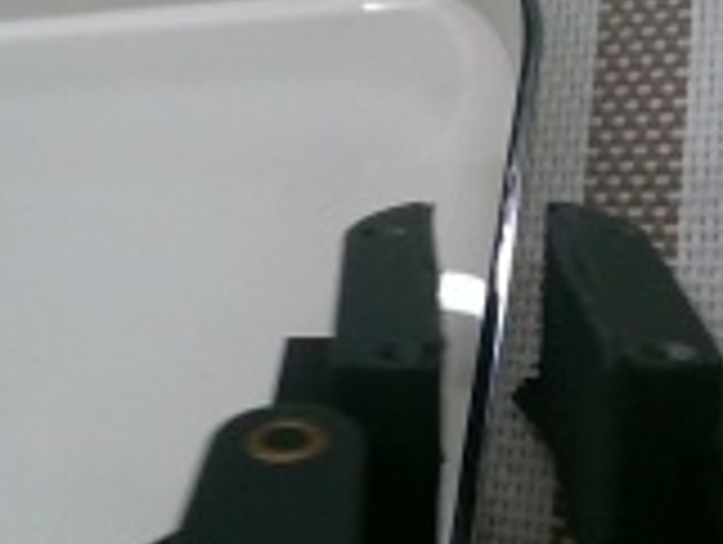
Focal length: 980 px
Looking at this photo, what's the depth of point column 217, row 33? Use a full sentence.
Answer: Point column 217, row 33 has a depth from the camera of 0.151 m.
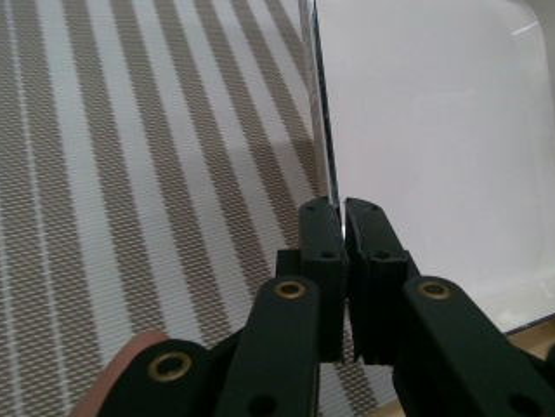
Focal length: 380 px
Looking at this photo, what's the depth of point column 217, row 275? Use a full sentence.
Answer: Point column 217, row 275 has a depth from the camera of 0.157 m.
